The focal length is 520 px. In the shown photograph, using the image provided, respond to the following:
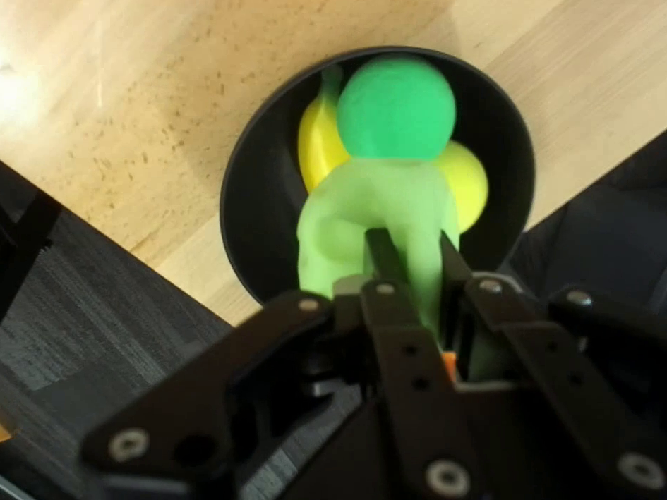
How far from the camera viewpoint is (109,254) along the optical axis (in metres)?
1.20

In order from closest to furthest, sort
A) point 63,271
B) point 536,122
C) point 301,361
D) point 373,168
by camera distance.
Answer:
1. point 301,361
2. point 373,168
3. point 536,122
4. point 63,271

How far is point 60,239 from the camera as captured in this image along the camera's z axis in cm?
116.1

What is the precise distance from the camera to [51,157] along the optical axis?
0.29 m

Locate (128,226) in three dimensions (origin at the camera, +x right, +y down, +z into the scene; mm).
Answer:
(-127, -14, 321)

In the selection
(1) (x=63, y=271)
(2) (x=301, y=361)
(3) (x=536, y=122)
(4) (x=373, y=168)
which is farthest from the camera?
(1) (x=63, y=271)

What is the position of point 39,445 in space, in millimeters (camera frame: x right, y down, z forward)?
(-836, 556, 1466)

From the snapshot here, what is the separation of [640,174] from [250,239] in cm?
126.8

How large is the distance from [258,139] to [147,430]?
212 mm

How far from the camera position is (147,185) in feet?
1.01

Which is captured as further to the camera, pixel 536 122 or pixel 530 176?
pixel 536 122

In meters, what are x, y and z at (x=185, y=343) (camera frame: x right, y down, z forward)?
(-0.386, 0.244, 1.353)

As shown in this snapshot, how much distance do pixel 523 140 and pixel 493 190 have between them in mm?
35

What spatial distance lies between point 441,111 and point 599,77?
147mm

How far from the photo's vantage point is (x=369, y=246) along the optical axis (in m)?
0.16

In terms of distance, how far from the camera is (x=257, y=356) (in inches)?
3.94

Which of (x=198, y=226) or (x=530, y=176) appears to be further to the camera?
(x=198, y=226)

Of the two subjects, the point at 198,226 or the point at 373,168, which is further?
the point at 198,226

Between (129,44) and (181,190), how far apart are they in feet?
0.28

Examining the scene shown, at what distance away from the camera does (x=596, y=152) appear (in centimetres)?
33.7

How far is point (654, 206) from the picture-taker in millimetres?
1129

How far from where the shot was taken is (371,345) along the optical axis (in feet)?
0.33

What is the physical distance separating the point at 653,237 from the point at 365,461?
3.752 feet
